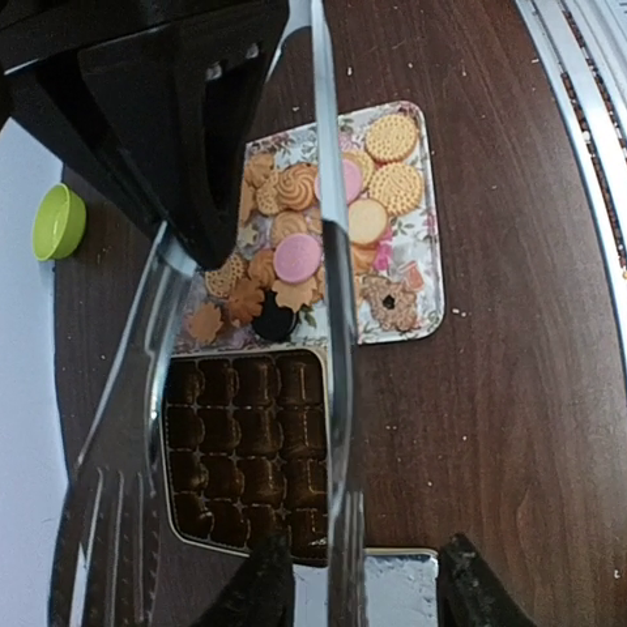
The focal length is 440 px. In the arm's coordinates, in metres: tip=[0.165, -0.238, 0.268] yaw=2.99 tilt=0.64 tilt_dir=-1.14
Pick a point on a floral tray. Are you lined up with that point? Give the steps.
Floral tray: at (408, 247)
Where the gripper would land, going straight down: (490, 425)
Offset right in the picture ~ -0.063 m
Offset up in the picture ~ 0.144 m
Picture right, in the arm's axes = (cos(yaw), sin(yaw)) = (cos(2.99), sin(2.99)) = (-0.989, 0.151)
Picture up, in the arm's axes = (-sin(yaw), cos(yaw)) = (-0.151, -0.989)
Move = offset right * picture right + offset up * picture up = -0.063 * (-0.989, 0.151) + 0.144 * (-0.151, -0.989) = (0.041, -0.152) m
New position = tip + move = (0.165, -0.238) + (0.041, -0.152) = (0.206, -0.390) m
Distance to move = sqrt(0.041**2 + (-0.152)**2) = 0.157 m
Lined up (within 0.02 m)? 0.157 >= 0.02, so no
